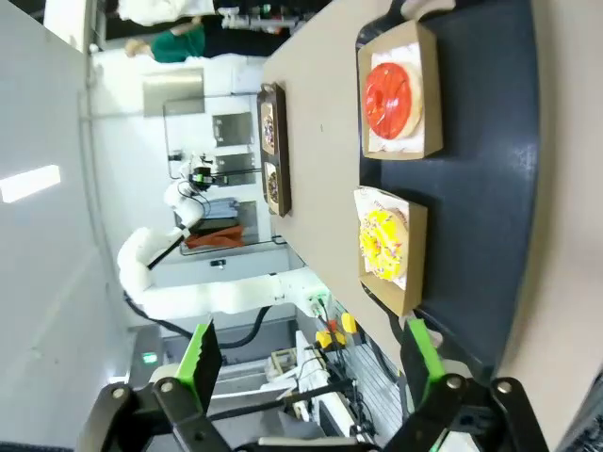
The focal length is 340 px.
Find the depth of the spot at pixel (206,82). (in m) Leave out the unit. 3.991
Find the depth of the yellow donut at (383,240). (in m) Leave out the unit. 0.412
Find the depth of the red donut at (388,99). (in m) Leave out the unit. 0.354
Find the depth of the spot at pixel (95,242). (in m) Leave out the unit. 3.684
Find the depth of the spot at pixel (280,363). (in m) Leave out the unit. 3.710
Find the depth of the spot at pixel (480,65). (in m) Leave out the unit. 0.258
